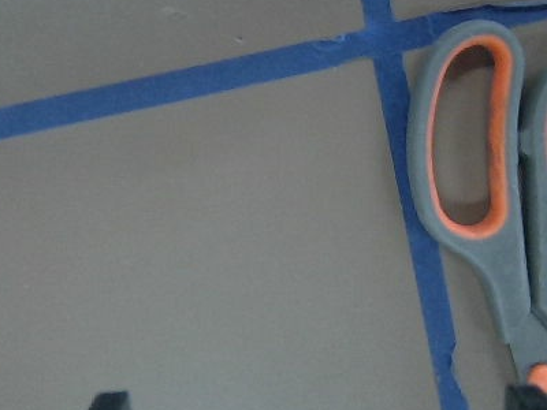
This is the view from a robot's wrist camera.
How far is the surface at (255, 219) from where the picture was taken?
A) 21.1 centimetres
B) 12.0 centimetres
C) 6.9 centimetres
A) 21.1 centimetres
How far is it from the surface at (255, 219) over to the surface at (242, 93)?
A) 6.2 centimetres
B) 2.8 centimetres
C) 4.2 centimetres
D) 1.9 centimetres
C) 4.2 centimetres
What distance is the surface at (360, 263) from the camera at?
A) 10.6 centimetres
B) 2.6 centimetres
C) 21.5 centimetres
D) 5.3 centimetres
C) 21.5 centimetres
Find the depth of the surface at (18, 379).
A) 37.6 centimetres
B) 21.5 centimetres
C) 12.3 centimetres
B) 21.5 centimetres
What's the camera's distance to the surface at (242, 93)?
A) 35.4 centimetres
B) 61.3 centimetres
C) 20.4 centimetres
C) 20.4 centimetres
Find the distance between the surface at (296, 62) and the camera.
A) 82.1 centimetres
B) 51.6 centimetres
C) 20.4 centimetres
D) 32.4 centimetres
C) 20.4 centimetres
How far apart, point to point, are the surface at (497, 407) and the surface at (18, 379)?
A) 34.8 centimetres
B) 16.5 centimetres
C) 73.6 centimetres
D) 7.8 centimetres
B) 16.5 centimetres
